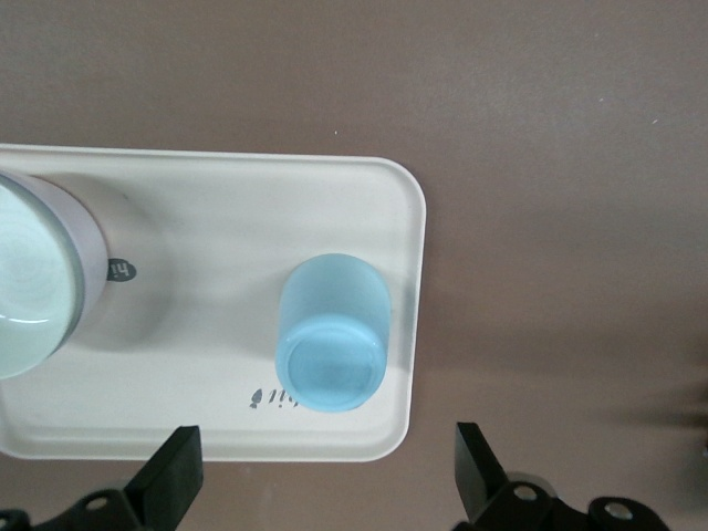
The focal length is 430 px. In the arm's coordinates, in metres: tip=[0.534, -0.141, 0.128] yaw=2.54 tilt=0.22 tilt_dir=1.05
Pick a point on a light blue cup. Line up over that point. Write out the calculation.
Light blue cup: pixel (335, 301)
Spot straight below the gripper: (334, 366)
Gap right in the image ≈ 0.001 m
Gap up in the image ≈ 0.025 m
Image right, in the arm's axes = (cos(yaw), sin(yaw)) = (cos(2.54), sin(2.54)) = (-0.824, 0.566)
Image up, in the arm's axes = (-sin(yaw), cos(yaw)) = (-0.566, -0.824)
Move = gap right · image right + gap up · image up = 0.001 · (-0.824, 0.566) + 0.025 · (-0.566, -0.824) = (-0.015, -0.020) m
New position = tip + move = (0.534, -0.141) + (-0.015, -0.020) = (0.519, -0.161) m
Length of the move = √((-0.015)² + (-0.020)²) = 0.025 m
Lined up to begin with (within 0.02 m)? 0.025 ≥ 0.02, so no
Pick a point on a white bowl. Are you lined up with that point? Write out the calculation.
White bowl: pixel (52, 246)
Spot straight below the gripper: (334, 366)
Gap right in the image ≈ -0.142 m
Gap up in the image ≈ 0.059 m
Image right, in the arm's axes = (cos(yaw), sin(yaw)) = (cos(2.54), sin(2.54)) = (-0.824, 0.566)
Image up, in the arm's axes = (-sin(yaw), cos(yaw)) = (-0.566, -0.824)
Move = gap right · image right + gap up · image up = -0.142 · (-0.824, 0.566) + 0.059 · (-0.566, -0.824) = (0.084, -0.129) m
New position = tip + move = (0.534, -0.141) + (0.084, -0.129) = (0.618, -0.270) m
Length of the move = √(0.084² + (-0.129)²) = 0.154 m
Lined up (within 0.02 m)? 0.154 ≥ 0.02, so no
